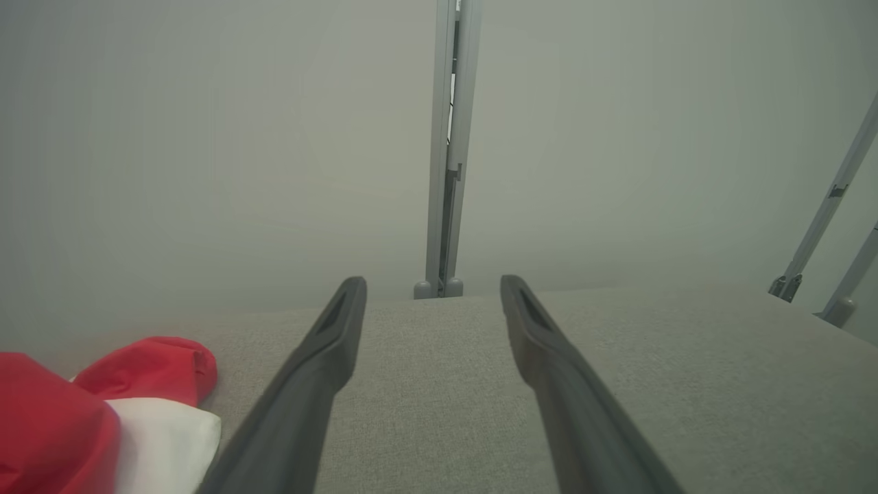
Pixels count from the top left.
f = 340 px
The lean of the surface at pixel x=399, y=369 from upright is 90 degrees.
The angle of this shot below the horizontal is 21 degrees.
